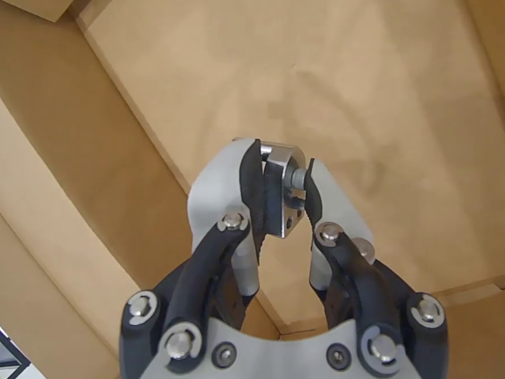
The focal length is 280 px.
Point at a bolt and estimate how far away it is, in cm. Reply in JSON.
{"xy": [283, 198], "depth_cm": 12.9}
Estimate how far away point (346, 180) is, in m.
0.168
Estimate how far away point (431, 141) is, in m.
0.146
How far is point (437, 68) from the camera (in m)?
0.132
